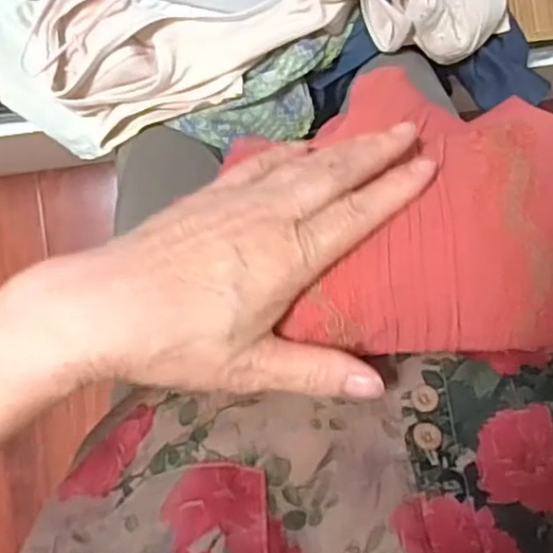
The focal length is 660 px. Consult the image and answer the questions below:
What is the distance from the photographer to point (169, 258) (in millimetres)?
279

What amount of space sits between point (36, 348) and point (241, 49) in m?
0.45

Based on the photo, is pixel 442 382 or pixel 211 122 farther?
pixel 211 122

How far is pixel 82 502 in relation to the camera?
0.32 metres

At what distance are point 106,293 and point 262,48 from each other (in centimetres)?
43.7

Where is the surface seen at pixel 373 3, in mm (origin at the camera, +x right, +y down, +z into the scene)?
(101, -287, 643)

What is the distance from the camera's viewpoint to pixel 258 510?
0.28m

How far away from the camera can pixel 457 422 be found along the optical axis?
0.30 m

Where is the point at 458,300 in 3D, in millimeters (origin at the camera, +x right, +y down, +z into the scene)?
(81, 9, 285)

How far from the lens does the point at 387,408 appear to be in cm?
30.8

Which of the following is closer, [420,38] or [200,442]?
[200,442]

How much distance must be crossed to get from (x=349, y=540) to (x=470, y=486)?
0.06 meters

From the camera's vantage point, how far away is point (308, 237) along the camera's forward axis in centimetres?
28.2

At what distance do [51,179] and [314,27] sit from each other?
1.940 feet

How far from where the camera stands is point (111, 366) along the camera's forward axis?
0.27 metres

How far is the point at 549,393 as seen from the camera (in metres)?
0.30

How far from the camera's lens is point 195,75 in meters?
0.64

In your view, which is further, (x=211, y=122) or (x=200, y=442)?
(x=211, y=122)

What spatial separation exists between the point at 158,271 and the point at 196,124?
0.41 meters

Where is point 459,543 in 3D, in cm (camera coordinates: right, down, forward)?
(7.0, 9.7, 25.7)

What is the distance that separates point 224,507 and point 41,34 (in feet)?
1.72
